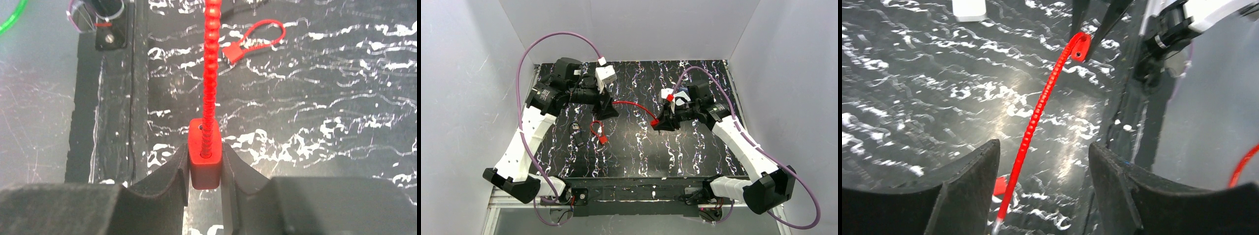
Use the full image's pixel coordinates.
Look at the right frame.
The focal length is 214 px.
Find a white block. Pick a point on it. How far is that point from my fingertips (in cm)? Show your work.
Where the fingertips would meet: at (1043, 144), depth ~ 14.9 cm
White block: at (969, 10), depth ~ 49.3 cm
Forward = object depth - fingertip depth = 49.3 - 14.9 = 34.4 cm
Right of the fingertips ~ -17.9 cm
Down from the fingertips ~ -27.5 cm
Total distance = sqrt(forward**2 + right**2 + down**2) = sqrt(34.4**2 + (-17.9)**2 + (-27.5)**2) = 47.5 cm
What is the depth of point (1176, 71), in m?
0.56
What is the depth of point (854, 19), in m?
0.47
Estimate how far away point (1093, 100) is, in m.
0.52
